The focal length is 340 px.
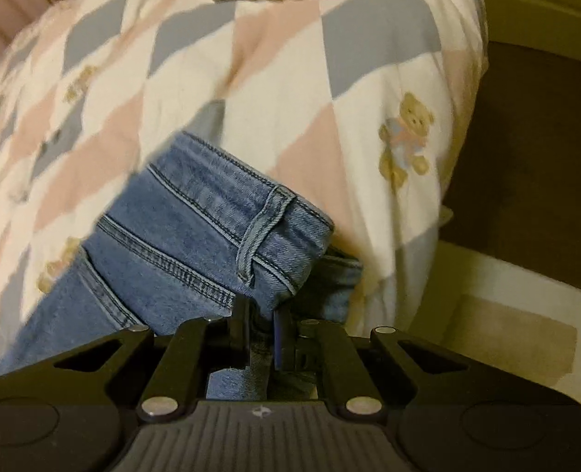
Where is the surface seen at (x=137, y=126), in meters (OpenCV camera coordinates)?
(-0.169, -0.122, 0.345)

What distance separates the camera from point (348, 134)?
0.23m

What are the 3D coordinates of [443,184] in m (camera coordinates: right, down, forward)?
(0.120, -0.040, 0.250)

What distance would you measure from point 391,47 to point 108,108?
0.34 metres

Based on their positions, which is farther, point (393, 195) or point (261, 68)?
point (261, 68)

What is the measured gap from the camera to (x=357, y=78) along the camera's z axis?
24.0cm

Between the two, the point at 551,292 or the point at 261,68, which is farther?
the point at 551,292

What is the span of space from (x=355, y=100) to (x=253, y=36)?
0.20 metres

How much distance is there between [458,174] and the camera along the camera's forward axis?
80.2cm

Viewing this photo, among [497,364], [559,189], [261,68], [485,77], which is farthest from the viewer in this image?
[485,77]

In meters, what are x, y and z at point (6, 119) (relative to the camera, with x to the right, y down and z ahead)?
(-0.593, -0.246, 0.511)

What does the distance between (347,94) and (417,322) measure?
58.7 cm

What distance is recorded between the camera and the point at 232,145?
28.4cm

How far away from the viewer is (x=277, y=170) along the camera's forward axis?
0.816 feet

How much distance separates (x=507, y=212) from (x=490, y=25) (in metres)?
0.71

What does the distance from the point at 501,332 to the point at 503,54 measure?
0.92 metres

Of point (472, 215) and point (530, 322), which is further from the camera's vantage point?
point (472, 215)

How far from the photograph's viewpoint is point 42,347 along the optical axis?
191mm

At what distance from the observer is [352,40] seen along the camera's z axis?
0.862 ft

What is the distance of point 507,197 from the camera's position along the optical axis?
74.0cm

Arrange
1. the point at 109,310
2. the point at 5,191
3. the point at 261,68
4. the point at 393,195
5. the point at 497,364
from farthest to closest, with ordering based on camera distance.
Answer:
the point at 497,364 → the point at 5,191 → the point at 261,68 → the point at 393,195 → the point at 109,310

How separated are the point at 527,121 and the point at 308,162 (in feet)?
3.05

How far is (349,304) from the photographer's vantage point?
187mm
